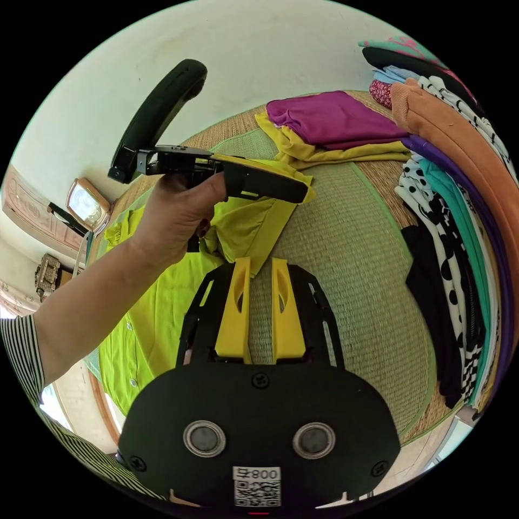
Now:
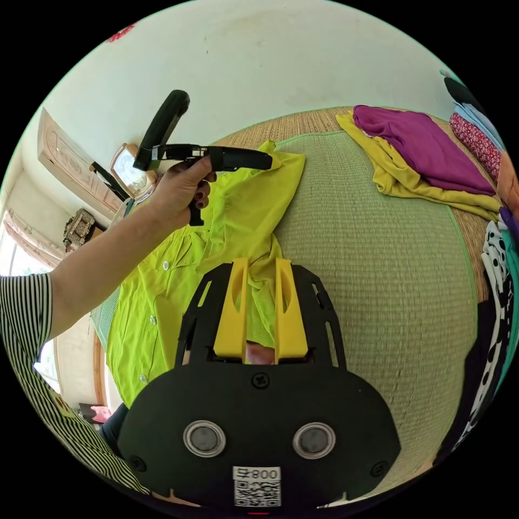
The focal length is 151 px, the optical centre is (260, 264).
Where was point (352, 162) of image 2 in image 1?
[262, 154]
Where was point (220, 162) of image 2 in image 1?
moved
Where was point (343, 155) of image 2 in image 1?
[255, 150]
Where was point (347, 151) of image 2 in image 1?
[259, 146]
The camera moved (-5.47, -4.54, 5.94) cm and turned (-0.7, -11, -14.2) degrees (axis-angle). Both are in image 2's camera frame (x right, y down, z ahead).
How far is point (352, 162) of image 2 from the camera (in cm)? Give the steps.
In image 1: (262, 154)
Lens distortion: too large to triangulate
Depth by eye ≈ 21.5 cm
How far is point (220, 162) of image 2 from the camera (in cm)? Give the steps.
In image 1: it moved, so can't triangulate
Depth by eye ≈ 17.6 cm
